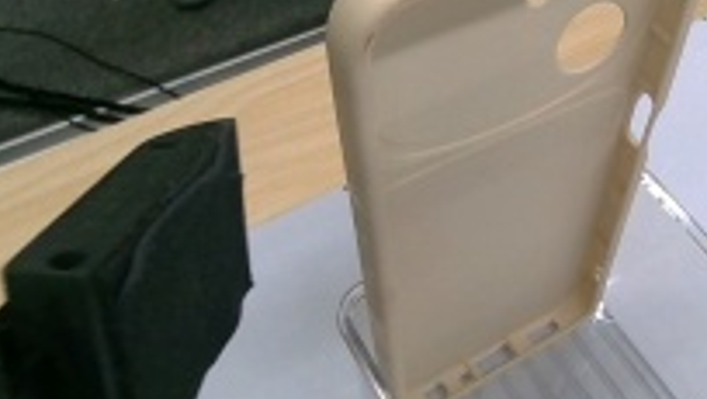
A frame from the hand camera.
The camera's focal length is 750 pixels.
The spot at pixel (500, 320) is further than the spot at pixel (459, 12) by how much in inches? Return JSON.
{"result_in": 4.2}
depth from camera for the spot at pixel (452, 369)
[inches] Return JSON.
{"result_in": 9.9}
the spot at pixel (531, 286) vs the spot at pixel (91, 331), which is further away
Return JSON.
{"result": "spot at pixel (531, 286)"}
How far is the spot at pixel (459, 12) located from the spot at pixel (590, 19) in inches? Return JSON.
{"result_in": 10.8}
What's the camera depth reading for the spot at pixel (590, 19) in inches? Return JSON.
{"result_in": 15.1}
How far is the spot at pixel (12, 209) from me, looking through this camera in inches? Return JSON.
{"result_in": 13.2}
